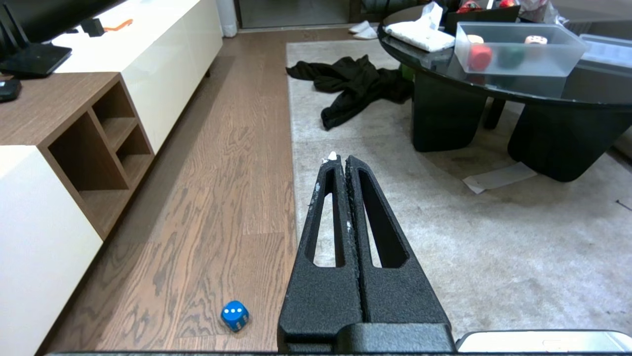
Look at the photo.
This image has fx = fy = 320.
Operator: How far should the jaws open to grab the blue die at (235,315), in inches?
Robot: Close to 2.7 inches.
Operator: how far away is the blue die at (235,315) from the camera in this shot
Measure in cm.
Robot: I'd estimate 72.0 centimetres.
